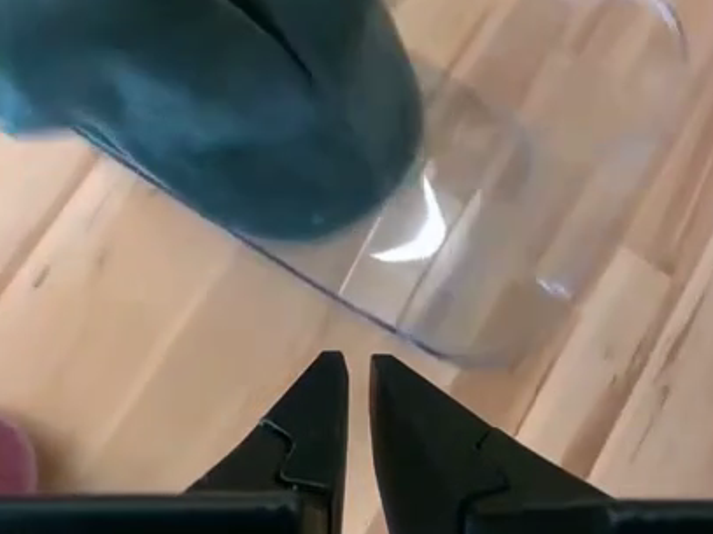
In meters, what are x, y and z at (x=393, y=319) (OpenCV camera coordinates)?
(0.019, 0.028, 0.309)

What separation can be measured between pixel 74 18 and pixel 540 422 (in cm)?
28.2

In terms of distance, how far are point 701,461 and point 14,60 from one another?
0.367m

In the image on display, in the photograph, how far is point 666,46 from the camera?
0.360 meters

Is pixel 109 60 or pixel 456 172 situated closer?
pixel 109 60

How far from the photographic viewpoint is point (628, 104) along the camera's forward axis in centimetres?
35.0

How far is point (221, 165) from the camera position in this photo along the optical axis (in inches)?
8.85

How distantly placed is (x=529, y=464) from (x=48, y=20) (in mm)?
154

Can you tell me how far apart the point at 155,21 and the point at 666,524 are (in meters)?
0.168

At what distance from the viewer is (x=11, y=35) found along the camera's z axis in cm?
14.4

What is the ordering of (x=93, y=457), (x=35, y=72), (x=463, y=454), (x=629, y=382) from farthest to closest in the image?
(x=629, y=382) → (x=93, y=457) → (x=35, y=72) → (x=463, y=454)

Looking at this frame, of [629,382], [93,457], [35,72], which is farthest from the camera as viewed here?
[629,382]

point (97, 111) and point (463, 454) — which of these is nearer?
point (463, 454)

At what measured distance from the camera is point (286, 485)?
5.9 centimetres

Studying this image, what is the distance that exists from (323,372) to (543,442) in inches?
9.87

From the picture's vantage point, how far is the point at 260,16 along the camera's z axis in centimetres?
18.4

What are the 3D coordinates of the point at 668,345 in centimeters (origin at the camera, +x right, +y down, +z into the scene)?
(17.4, 4.4, 32.8)

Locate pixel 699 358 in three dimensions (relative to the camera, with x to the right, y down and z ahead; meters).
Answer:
(0.192, 0.051, 0.329)

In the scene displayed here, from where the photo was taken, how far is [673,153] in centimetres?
34.8

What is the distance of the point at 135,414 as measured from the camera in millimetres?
283

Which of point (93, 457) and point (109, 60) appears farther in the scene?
point (93, 457)

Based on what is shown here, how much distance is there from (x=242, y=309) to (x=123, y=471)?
4.05 inches

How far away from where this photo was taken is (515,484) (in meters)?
0.061
